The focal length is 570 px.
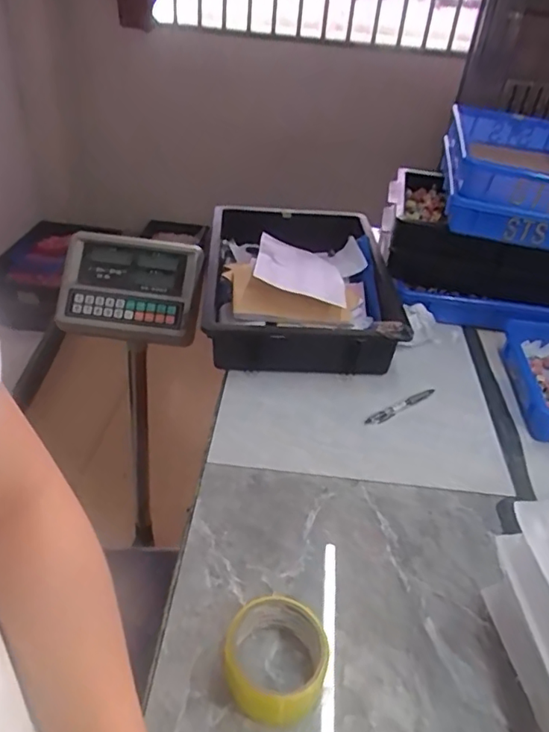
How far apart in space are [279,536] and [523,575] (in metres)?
0.258

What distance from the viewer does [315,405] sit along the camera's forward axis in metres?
0.842

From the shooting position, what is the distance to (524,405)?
81.0cm

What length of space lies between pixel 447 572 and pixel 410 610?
0.218 feet

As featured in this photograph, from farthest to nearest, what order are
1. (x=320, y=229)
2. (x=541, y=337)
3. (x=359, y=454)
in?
(x=320, y=229) → (x=541, y=337) → (x=359, y=454)

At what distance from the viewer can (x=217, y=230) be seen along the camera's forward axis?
41.06 inches

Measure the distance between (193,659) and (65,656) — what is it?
0.771 feet

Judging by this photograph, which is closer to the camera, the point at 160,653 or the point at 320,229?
the point at 160,653

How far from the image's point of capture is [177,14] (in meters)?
2.091

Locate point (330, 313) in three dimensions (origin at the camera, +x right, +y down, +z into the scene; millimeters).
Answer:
(86, -82, 877)

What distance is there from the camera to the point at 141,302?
0.962m

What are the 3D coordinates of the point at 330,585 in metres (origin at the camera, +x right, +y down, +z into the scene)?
(0.059, 0.233, 0.601)

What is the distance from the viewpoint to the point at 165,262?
3.203 feet

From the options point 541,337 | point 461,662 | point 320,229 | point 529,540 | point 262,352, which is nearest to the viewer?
point 529,540

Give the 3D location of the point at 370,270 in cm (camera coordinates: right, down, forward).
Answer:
(16.9, -16.8, 99.7)

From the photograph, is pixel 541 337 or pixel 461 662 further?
pixel 541 337

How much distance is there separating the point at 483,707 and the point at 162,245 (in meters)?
0.798

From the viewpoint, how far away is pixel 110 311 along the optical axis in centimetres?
96.4

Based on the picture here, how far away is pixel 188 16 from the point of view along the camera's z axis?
2.065 metres

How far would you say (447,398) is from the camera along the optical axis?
852 mm

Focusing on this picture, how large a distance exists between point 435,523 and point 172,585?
317 millimetres

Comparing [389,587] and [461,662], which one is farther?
[389,587]

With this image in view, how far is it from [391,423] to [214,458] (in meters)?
0.263
